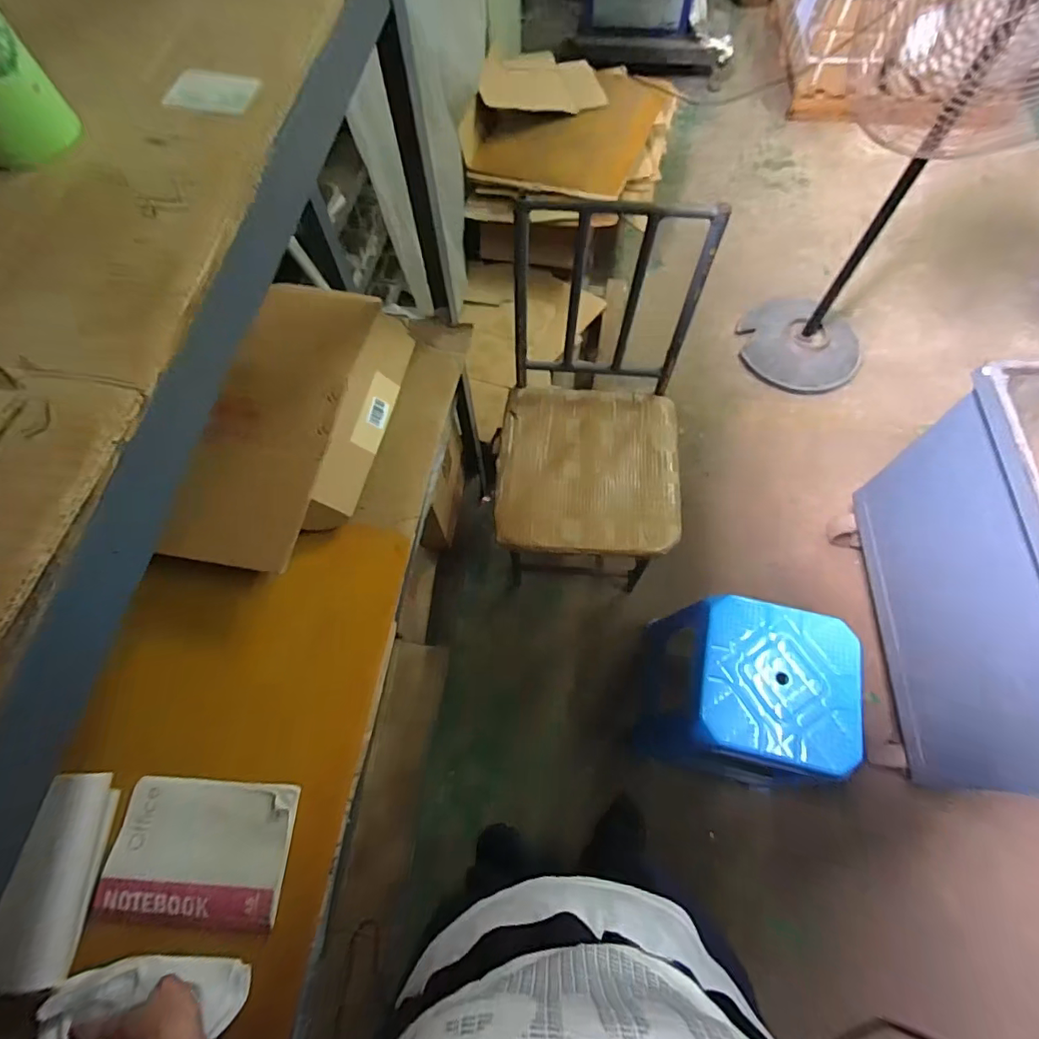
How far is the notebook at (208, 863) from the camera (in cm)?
61.3
